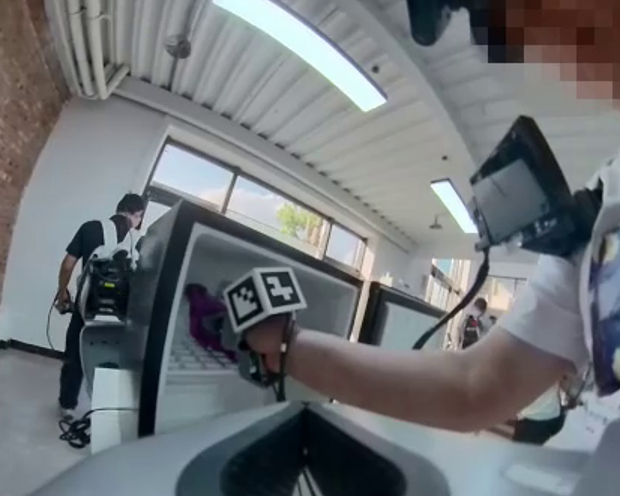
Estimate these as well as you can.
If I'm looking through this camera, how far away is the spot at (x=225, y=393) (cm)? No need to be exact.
45 cm
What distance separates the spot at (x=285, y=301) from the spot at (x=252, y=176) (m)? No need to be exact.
2.79 m
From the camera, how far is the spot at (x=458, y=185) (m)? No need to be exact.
2.34 m
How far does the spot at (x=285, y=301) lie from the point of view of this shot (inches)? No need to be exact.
11 in
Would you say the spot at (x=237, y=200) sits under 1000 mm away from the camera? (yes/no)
no
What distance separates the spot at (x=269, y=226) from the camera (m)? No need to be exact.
2.98 m
